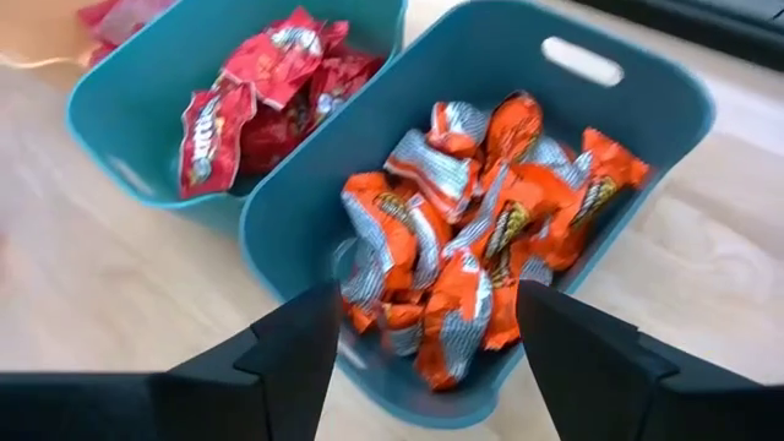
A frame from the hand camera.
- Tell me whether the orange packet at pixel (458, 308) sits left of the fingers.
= no
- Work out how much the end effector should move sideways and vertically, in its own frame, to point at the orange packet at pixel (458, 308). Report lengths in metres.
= 0.020 right; 0.049 down
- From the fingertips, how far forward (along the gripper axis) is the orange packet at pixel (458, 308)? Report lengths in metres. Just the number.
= 0.068
